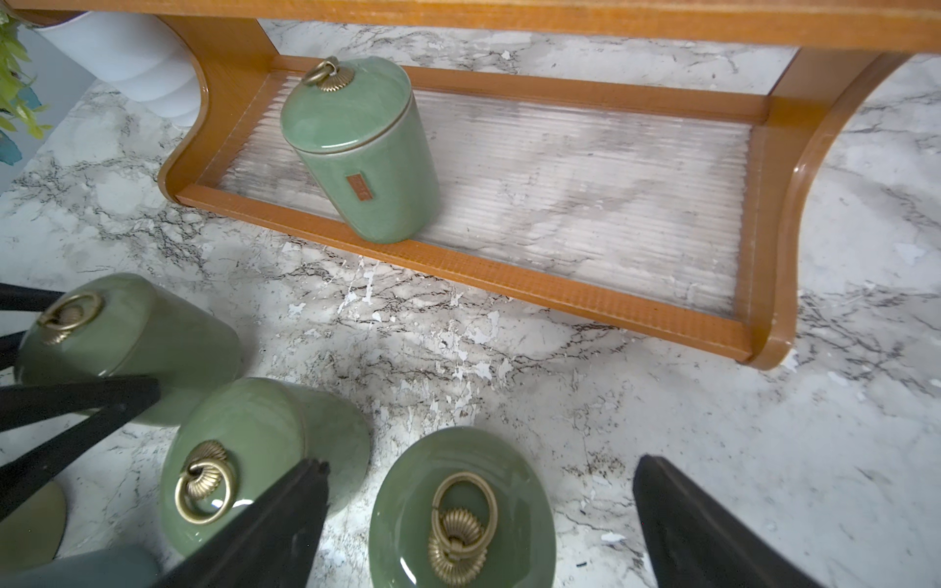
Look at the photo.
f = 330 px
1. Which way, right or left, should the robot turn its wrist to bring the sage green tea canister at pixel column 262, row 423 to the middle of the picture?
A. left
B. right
A. left
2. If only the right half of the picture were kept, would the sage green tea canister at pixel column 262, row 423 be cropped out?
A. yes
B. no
A. yes
